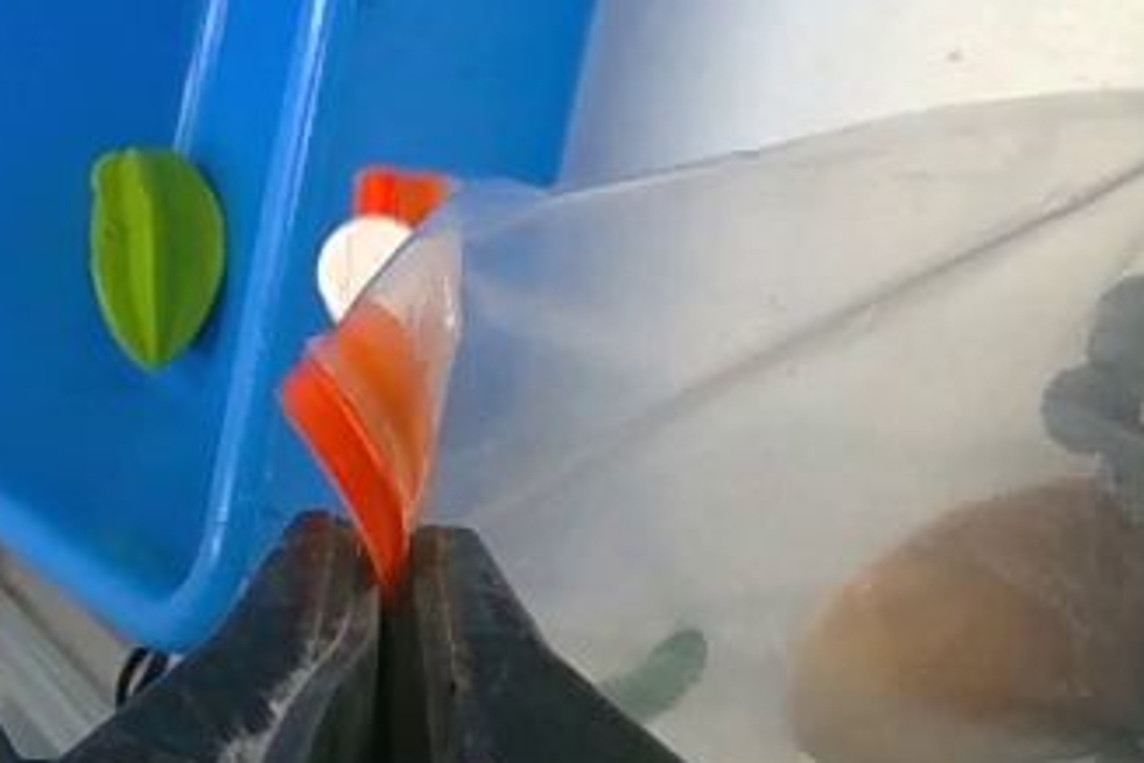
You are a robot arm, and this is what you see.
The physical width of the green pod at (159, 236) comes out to 5.6 centimeters.
